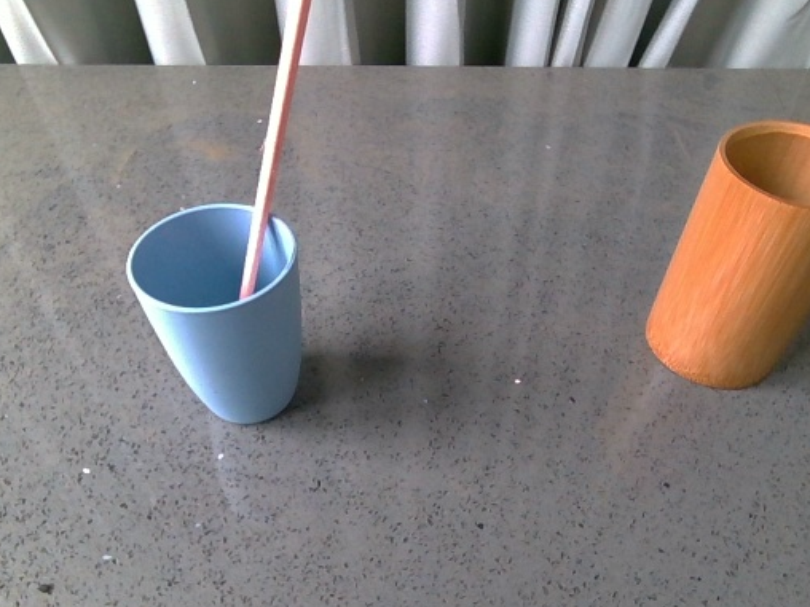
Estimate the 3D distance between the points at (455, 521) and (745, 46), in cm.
64.1
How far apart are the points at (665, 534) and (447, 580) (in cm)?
11.9
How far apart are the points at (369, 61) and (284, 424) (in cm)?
47.9
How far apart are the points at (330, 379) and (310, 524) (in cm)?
9.8
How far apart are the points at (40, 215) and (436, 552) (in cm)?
41.1
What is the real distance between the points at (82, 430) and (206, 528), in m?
0.106
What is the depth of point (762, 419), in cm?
37.2
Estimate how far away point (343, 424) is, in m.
0.364
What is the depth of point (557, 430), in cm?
36.6
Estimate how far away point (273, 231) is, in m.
0.323
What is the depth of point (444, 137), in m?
0.571
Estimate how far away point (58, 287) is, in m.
0.440
